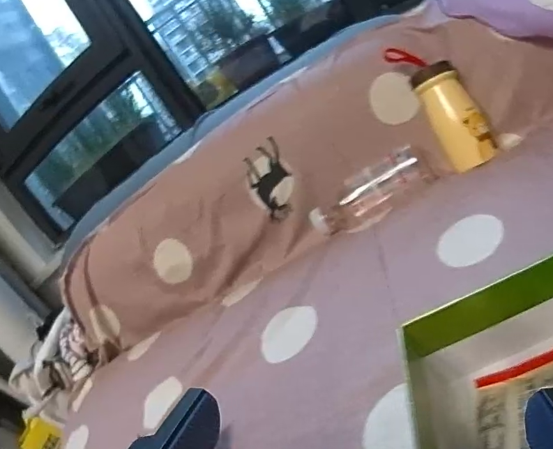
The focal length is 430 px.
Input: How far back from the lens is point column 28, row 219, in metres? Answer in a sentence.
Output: The range from the camera to point column 28, row 219 is 1.33 m.
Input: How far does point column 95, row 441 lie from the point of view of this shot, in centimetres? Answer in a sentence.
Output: The distance from the camera to point column 95, row 441 is 51 cm.
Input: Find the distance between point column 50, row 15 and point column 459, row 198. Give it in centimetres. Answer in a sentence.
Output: The 3D distance between point column 50, row 15 and point column 459, row 198 comes to 129 cm.
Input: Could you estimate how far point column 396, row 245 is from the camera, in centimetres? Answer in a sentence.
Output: Point column 396, row 245 sits 44 cm from the camera.
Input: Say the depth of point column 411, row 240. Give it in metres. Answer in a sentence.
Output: The depth of point column 411, row 240 is 0.43 m.
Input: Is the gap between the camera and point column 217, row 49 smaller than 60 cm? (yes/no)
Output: no
